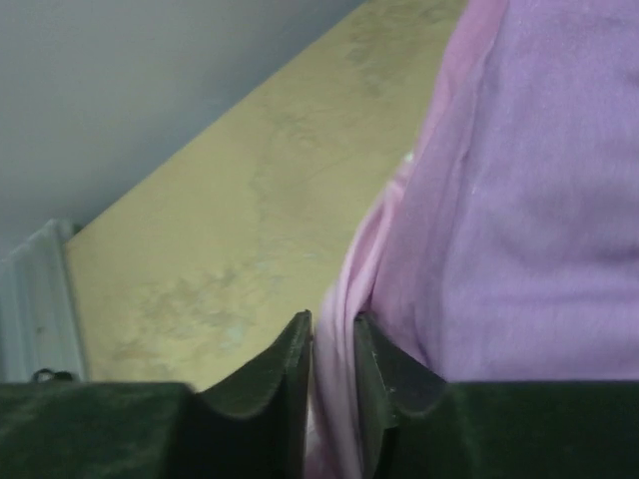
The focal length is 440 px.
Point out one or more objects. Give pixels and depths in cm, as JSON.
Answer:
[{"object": "pink fabric", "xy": [387, 250], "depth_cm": 16.7}]

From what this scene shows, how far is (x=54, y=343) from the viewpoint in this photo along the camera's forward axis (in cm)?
44.6

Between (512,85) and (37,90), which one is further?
(37,90)

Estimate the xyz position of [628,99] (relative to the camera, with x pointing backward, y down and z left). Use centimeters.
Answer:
(-19.8, -6.6, -14.6)

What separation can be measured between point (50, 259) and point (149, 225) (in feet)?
0.454

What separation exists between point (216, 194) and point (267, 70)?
159mm

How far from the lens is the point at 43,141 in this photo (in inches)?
17.67

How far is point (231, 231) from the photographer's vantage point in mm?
408

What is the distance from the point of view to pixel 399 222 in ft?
0.566

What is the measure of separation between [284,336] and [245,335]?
25.3 centimetres

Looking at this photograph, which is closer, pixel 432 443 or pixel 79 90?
pixel 432 443

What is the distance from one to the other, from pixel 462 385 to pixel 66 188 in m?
0.552

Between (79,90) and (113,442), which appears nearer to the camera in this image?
(113,442)

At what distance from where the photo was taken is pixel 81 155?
18.74 inches

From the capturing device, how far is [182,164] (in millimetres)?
478

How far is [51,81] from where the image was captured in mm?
413

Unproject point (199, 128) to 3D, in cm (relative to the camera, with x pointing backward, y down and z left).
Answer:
(-50.5, -12.8, 13.8)

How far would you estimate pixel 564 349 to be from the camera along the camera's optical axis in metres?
0.170
